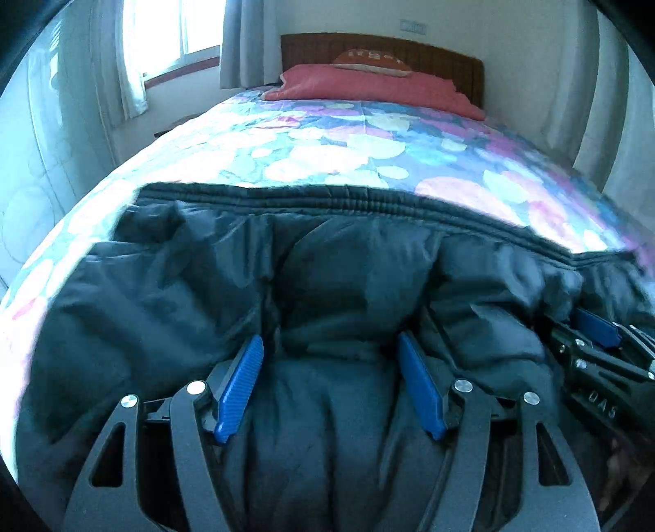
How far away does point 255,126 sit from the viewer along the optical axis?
0.504m

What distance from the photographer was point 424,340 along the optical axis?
10.7 centimetres

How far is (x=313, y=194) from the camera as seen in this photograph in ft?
0.408

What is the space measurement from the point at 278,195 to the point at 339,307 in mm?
67

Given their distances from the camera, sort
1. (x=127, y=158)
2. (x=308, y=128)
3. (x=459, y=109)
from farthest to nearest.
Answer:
(x=127, y=158)
(x=459, y=109)
(x=308, y=128)

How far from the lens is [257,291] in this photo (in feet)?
0.370

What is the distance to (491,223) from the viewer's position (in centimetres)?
11.8

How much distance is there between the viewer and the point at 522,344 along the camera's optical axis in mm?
84

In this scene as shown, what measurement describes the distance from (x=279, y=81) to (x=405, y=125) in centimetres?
98.5

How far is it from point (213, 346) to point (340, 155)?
330 mm

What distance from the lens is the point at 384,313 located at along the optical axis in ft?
0.356

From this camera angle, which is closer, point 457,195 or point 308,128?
point 457,195

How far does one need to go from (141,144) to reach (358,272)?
2.155m

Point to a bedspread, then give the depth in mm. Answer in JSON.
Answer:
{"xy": [327, 160], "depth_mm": 331}

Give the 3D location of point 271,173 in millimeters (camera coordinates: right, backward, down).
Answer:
(-74, -300, -130)

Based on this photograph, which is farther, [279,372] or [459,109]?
[459,109]

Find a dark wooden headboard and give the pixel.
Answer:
(442,61)

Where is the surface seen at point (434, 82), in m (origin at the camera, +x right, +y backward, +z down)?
(0.513, -0.871, -0.932)

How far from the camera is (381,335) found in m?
0.112
